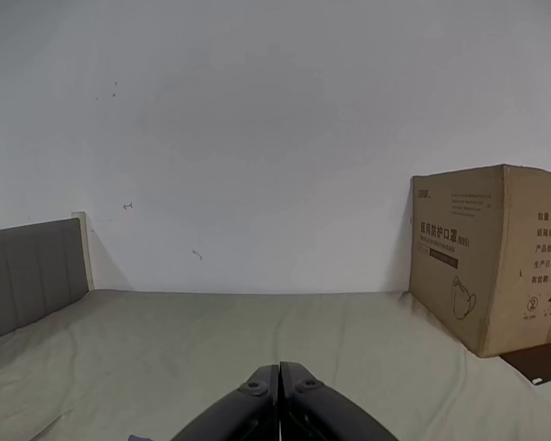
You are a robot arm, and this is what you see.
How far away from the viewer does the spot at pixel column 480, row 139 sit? approx. 110 centimeters
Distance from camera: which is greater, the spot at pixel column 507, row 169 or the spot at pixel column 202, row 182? the spot at pixel column 202, row 182
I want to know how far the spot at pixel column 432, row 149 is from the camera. approx. 112 centimeters
